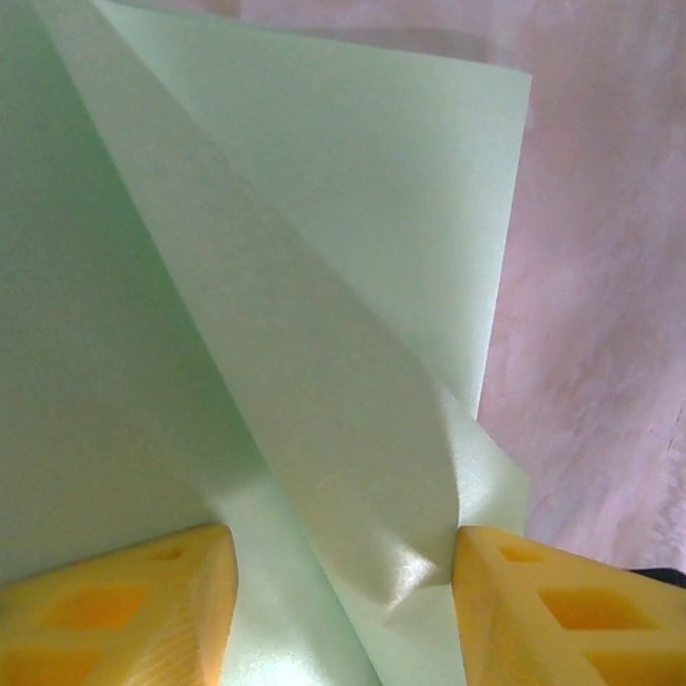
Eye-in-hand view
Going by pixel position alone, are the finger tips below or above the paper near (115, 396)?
Below.
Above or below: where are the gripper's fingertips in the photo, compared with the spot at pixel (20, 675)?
Above.
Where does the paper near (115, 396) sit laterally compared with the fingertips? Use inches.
1.2 in left.
